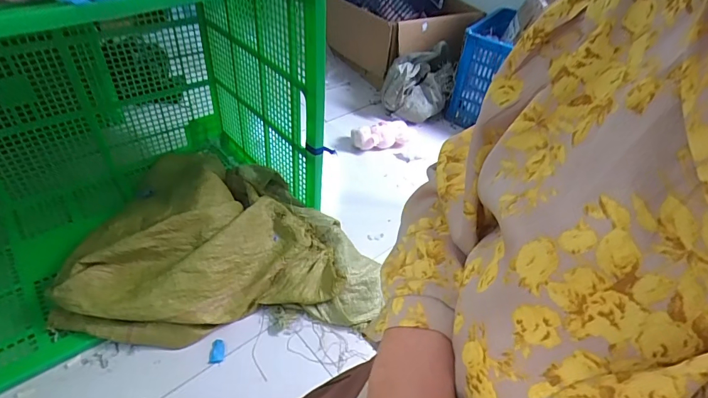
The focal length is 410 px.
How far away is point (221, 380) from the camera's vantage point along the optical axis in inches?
33.92

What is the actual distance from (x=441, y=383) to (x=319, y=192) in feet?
2.98

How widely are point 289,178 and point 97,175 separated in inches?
22.82

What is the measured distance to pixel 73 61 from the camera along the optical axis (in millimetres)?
1041

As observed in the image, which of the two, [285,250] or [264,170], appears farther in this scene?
[264,170]

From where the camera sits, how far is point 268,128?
116.4cm

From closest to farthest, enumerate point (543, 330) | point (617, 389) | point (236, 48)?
point (617, 389) → point (543, 330) → point (236, 48)

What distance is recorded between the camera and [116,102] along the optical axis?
1.18 m

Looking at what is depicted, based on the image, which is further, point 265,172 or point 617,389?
point 265,172

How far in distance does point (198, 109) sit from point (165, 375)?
0.83 metres

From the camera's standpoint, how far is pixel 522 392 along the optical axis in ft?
0.64

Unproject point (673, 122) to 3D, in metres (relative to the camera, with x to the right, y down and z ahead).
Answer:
(0.139, -0.034, 0.181)

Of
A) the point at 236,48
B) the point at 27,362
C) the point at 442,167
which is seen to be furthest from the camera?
the point at 236,48

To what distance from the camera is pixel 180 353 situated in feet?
2.94

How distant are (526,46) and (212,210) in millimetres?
856

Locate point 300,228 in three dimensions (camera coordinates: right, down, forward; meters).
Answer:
(-0.135, 0.075, 1.042)

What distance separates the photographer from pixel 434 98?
5.436 feet

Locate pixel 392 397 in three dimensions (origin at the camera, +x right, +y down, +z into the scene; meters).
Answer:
(0.021, 0.110, 0.230)

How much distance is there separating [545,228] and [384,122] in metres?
1.40

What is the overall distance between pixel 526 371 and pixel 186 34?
1.25 meters

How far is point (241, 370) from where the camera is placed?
88.1 cm

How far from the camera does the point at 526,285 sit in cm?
20.2

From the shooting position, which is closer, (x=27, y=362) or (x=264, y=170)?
(x=27, y=362)
